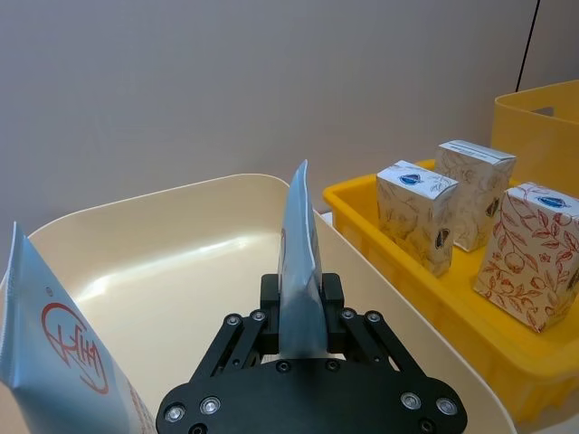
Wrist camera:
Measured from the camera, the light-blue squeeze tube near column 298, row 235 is 15 cm away.
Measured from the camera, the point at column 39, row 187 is 32 cm away.
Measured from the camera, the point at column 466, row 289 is 32 cm away.
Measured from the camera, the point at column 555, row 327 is 28 cm away.
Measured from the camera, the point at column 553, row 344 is 27 cm away.
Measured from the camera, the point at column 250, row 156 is 39 cm away.
